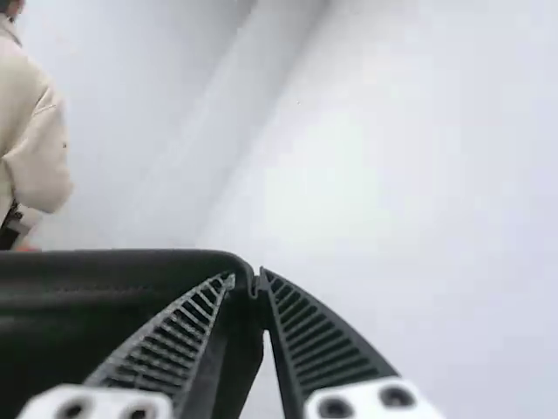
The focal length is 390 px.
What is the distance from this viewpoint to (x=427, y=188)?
21.31 inches

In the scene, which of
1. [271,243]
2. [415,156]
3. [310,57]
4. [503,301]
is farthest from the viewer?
[310,57]

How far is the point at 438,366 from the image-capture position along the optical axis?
17.32 inches

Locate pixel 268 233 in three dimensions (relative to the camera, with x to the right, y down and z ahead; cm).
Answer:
(-1.0, 5.4, 75.2)

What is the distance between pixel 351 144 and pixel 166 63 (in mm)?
849

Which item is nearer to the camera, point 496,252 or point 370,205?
point 496,252

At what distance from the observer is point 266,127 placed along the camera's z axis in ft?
2.970

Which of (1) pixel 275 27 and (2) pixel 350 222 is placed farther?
(1) pixel 275 27

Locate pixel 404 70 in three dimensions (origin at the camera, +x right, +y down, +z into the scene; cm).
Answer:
(21.8, -22.6, 66.6)

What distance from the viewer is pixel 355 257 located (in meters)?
0.581

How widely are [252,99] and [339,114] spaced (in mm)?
301

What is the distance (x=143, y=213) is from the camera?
3.496 feet

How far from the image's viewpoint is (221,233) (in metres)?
0.871

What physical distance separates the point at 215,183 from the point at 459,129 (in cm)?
59.9

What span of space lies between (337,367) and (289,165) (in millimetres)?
712

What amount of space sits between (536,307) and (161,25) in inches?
50.12

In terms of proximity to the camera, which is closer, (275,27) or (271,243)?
(271,243)

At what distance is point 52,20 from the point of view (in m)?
1.182

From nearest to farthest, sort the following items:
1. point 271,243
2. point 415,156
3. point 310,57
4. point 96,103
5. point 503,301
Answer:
1. point 503,301
2. point 415,156
3. point 271,243
4. point 310,57
5. point 96,103

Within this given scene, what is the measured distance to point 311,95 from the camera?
0.827 m

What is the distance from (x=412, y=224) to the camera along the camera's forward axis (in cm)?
53.5

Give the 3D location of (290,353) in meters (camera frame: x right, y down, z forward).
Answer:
(0.004, 0.033, 0.090)

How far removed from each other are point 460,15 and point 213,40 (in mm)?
894
